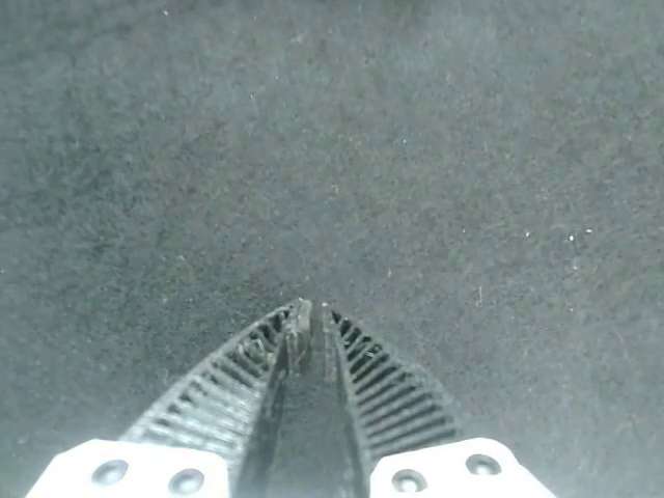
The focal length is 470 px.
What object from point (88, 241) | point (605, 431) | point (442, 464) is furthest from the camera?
point (88, 241)

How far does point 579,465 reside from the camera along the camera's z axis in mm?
131

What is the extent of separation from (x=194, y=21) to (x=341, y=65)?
54 mm

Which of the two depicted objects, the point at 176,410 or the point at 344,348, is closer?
the point at 176,410

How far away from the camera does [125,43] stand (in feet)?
0.541

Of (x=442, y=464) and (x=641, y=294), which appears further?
(x=641, y=294)

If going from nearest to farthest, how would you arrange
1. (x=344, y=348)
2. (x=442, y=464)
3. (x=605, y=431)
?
(x=442, y=464) < (x=344, y=348) < (x=605, y=431)

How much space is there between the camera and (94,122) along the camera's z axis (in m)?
0.163

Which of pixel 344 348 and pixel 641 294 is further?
pixel 641 294

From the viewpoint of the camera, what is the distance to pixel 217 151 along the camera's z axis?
0.156m

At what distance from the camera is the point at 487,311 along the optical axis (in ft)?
0.458

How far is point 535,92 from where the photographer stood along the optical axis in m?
0.145

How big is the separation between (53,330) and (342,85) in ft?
0.409

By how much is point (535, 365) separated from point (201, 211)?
11.3 centimetres

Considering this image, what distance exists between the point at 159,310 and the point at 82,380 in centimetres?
3.4

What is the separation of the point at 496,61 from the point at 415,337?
89 millimetres

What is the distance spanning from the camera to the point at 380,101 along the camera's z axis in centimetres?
15.1

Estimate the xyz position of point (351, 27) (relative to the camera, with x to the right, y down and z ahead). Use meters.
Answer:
(0.008, -0.071, 0.155)

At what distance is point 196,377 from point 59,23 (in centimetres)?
14.5

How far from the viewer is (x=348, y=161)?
15.0cm

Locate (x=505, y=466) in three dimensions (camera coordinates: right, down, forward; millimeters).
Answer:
(28, 36, 75)

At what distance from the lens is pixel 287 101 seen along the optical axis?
0.155m

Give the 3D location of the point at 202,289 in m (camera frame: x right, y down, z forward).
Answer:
(-0.040, 0.015, 0.152)
